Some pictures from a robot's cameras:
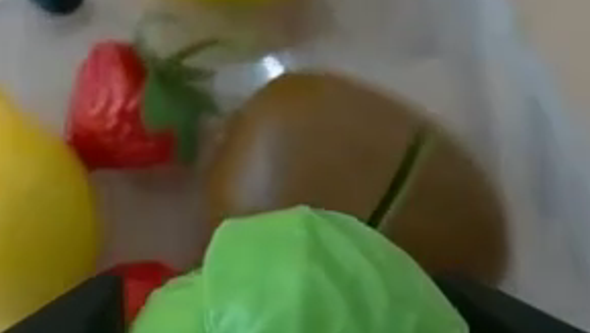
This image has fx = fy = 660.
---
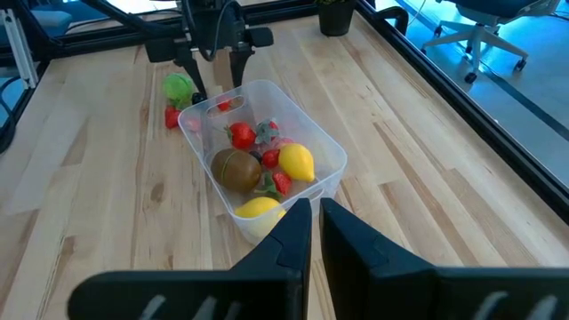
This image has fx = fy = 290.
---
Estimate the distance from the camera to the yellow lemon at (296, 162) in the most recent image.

It's 330 millimetres away.

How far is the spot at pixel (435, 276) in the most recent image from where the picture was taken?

I'd estimate 37 millimetres.

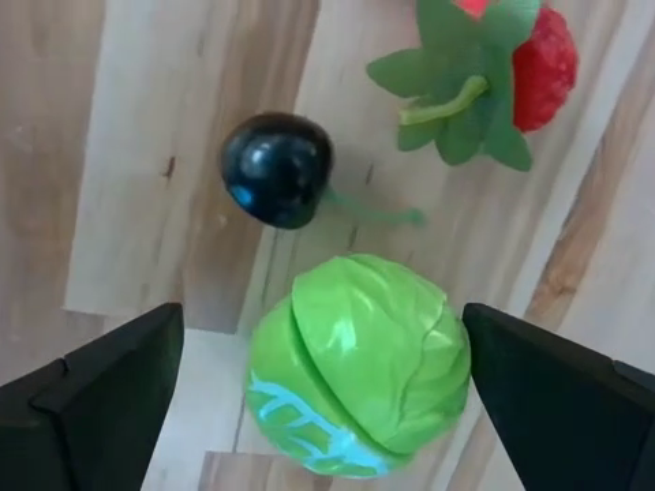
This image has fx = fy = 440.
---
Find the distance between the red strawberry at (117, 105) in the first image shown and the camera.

Maybe 142 millimetres.

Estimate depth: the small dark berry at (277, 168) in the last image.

About 89 millimetres from the camera.

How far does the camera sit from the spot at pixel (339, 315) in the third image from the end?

78 millimetres, roughly.

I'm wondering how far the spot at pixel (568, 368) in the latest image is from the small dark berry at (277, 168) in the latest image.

Roughly 63 millimetres in a straight line.

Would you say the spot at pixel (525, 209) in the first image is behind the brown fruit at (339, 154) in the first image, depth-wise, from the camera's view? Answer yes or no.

yes

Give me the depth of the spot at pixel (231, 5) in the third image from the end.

It's about 159 millimetres away.

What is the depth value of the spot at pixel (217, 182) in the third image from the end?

The spot at pixel (217, 182) in the third image from the end sits about 133 millimetres away.

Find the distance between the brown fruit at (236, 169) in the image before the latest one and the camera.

Close to 354 millimetres.

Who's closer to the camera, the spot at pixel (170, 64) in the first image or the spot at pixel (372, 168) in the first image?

Closer: the spot at pixel (372, 168) in the first image

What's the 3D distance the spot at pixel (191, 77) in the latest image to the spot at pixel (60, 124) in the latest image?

My estimate is 30 millimetres.

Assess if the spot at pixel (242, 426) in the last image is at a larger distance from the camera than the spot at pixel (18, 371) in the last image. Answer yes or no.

yes

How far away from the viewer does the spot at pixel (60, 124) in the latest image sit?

Somewhere near 89 millimetres.

